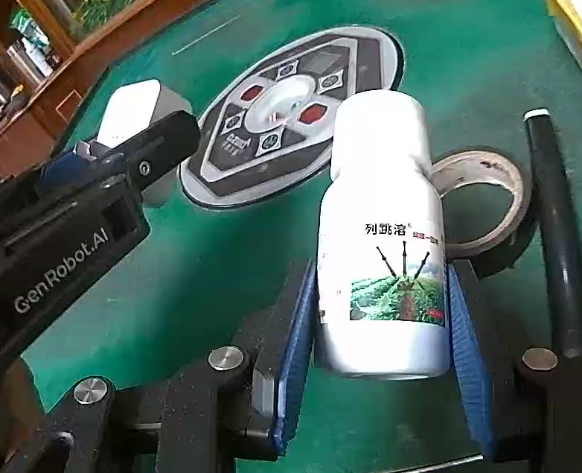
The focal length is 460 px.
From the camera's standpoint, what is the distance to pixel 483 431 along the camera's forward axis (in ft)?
0.229

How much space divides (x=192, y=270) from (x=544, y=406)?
0.735ft

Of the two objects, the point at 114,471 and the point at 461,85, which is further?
the point at 461,85

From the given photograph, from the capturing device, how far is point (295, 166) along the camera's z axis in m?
0.269

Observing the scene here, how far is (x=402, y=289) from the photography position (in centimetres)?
10.3

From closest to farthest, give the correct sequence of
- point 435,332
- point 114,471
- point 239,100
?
1. point 114,471
2. point 435,332
3. point 239,100

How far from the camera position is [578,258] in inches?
5.50

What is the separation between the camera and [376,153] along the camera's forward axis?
119mm

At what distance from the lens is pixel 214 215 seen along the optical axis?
0.284 metres

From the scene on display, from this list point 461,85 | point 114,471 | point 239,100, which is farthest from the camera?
point 239,100

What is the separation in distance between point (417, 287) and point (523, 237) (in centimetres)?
8.6

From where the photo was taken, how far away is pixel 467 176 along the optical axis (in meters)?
0.193

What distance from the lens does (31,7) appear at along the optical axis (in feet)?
4.070

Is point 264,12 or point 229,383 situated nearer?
point 229,383

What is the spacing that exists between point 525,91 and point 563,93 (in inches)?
0.82

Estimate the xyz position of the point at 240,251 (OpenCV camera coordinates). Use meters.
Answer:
(-0.028, 0.008, 0.252)

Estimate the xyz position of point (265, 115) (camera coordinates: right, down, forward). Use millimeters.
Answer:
(-20, -86, 323)

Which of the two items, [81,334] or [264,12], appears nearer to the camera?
[81,334]

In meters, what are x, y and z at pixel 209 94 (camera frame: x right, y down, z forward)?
(-0.078, -0.126, 0.404)

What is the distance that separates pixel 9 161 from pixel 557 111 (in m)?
1.816

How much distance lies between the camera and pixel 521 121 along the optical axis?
19.6 centimetres

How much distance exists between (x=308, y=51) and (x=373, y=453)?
1.008 feet

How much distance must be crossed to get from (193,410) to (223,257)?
18.6 cm
